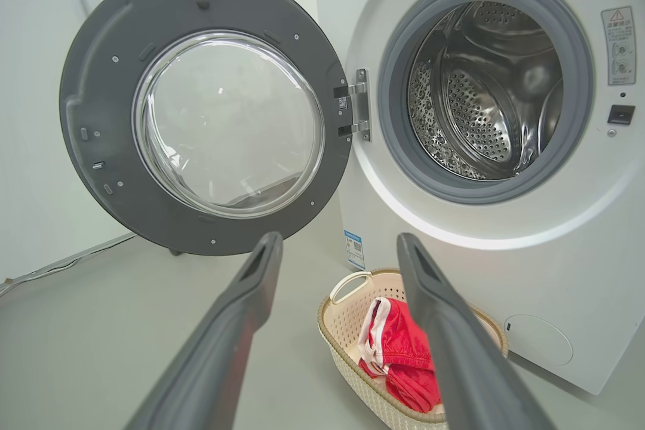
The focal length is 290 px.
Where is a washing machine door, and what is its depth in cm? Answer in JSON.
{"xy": [104, 90], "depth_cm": 36.9}
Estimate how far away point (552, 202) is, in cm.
39.4
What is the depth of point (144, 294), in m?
0.842
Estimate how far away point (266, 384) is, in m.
0.558
